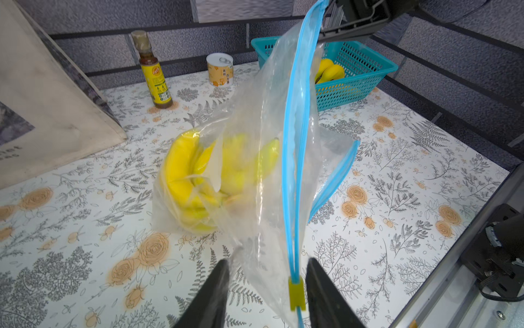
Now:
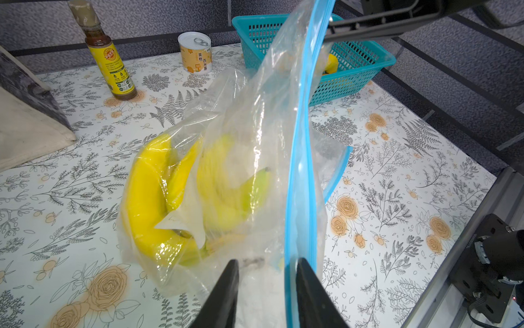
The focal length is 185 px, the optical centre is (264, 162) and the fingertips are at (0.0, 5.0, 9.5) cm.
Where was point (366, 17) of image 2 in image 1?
[344, 25]
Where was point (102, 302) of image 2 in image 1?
[149, 259]
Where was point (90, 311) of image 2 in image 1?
[141, 265]
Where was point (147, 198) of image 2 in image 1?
[179, 166]
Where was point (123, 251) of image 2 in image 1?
[162, 218]
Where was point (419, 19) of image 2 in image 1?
[377, 23]
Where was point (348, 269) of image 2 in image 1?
[359, 246]
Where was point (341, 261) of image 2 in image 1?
[351, 239]
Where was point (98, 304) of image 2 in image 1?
[147, 261]
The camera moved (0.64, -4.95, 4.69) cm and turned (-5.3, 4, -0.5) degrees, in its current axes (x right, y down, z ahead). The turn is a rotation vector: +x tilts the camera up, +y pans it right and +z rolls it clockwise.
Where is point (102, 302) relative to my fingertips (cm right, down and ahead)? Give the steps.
Match in image 1: (149, 259)
Lens distortion: small
Corrected for the turn = (149, 259) rotated by (5.3, -4, 0.5) degrees = (135, 241)
Shift in y = 241 - 302 = -61 px
Pixels from centre = 241 - 162 = 79 px
Depth = (focal length × move down - pixels from centre × move ahead) / shift = (185 × (-4.95) - 79 × 4.69) / (-61) = (-915.75 - 370.51) / (-61) = -1286.26 / (-61) = 21.1 cm
Right of the camera ≈ -18.7 cm
Down from the camera ≈ 15.0 cm
Offset = (right, down, depth) - fingertips = (-18.7, 15.0, 21.1) - (0.0, 5.0, 9.5) = (-18.7, 10.0, 11.6) cm
Between the fingers? no
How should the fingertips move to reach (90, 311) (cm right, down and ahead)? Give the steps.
Match in image 1: (141, 265)
Lens distortion: small
Corrected for the turn = (141, 265) rotated by (5.3, -4, 0.5) degrees = (127, 247)
Shift in y = 247 - 311 = -64 px
Pixels from centre = 247 - 162 = 85 px
Depth = (focal length × move down - pixels from centre × move ahead) / shift = (185 × (-4.95) - 85 × 4.69) / (-64) = (-915.75 - 398.65) / (-64) = -1314.4 / (-64) = 20.5 cm
Right of the camera ≈ -19.5 cm
Down from the camera ≈ 15.5 cm
Offset = (right, down, depth) - fingertips = (-19.5, 15.5, 20.5) - (0.0, 5.0, 9.5) = (-19.5, 10.5, 11.0) cm
Between the fingers? no
